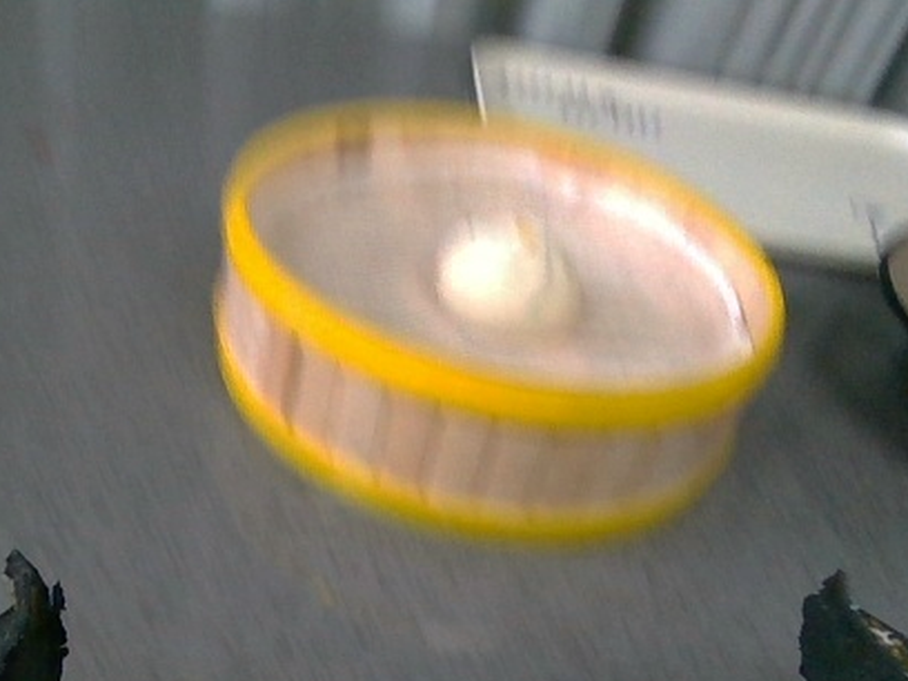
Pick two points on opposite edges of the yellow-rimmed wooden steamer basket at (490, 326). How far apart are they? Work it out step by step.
Actual size ~ 18.1 cm
Edge pixels: (225, 255), (749, 395)
Size in the image = sqrt((749 - 225)**2 + (395 - 255)**2) = 542 px
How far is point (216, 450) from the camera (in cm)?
31.2
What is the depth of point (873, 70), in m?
0.764
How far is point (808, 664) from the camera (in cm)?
9.9
